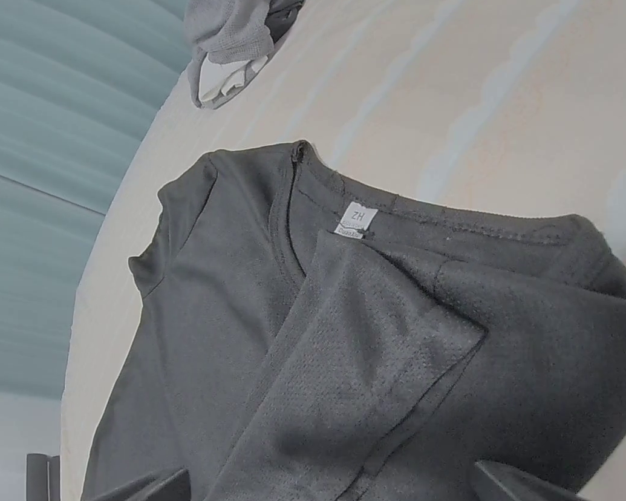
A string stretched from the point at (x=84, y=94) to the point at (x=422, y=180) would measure 1644 mm.
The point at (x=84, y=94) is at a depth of 1188 mm.
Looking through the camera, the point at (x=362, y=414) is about 101 mm away.
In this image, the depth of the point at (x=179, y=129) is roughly 605 mm.
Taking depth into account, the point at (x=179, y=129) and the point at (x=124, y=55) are 1025 mm apart.
